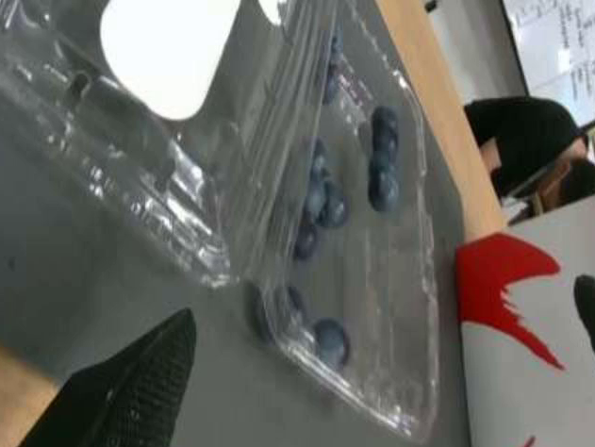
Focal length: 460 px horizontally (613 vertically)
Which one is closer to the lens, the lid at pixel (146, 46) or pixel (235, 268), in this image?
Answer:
the lid at pixel (146, 46)
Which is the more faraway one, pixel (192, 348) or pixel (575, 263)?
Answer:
pixel (575, 263)
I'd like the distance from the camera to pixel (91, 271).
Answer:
about 13.7 cm
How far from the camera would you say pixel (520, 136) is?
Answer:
about 177.1 cm
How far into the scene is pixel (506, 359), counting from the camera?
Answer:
about 36.9 cm
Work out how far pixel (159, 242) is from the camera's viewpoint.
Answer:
about 15.9 cm
